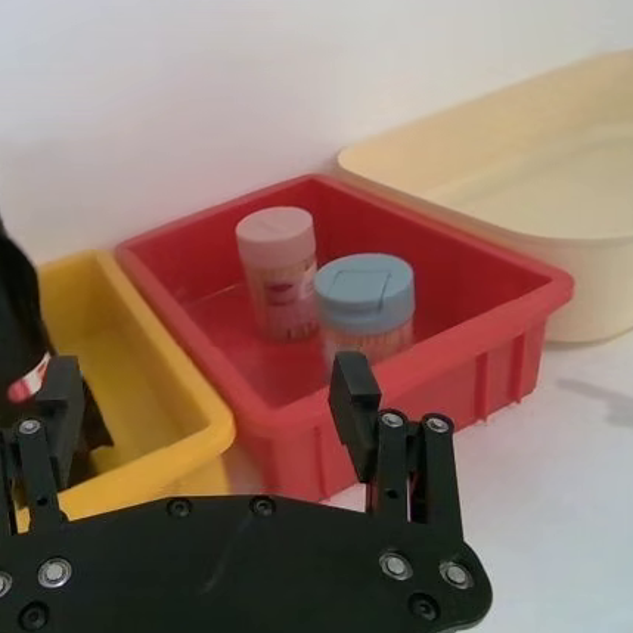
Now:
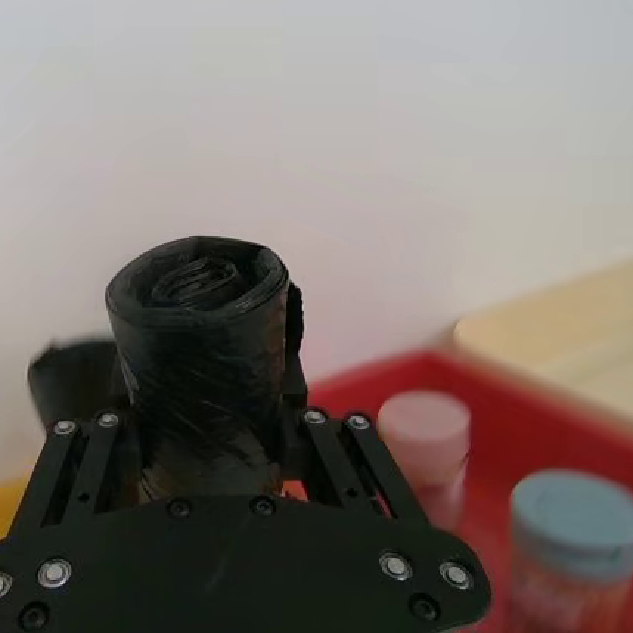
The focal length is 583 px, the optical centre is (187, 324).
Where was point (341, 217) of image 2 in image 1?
[208, 44]
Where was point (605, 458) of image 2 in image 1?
[430, 249]
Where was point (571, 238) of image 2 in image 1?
[467, 59]
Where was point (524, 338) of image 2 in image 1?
[415, 163]
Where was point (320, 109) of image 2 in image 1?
out of view
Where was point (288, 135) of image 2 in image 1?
out of view
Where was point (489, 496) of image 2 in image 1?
hidden
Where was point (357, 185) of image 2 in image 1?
[222, 10]
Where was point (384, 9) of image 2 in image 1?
out of view
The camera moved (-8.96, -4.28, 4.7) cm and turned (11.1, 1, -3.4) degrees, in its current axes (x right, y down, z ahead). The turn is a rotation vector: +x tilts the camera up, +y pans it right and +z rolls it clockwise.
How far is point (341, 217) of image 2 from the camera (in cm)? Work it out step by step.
Match in image 1: (208, 44)
Lens distortion: small
Corrected for the turn = (208, 44) rotated by (-11.1, -1, 3.4) degrees = (209, 174)
Disparity in x = 209 − 341 = -132 px
Pixels from centre = 209 − 187 = 22 px
Depth = (focal length × move right − pixels from centre × move ahead) / disparity = (583 × (-8.96) − 22 × 4.7) / (-132) = (-5223.68 − 103.4) / (-132) = -5327.08 / (-132) = 40.4 cm
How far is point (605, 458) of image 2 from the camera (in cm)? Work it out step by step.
Match in image 1: (430, 249)
Lens distortion: too large to triangulate
Depth by eye ≈ 32.8 cm
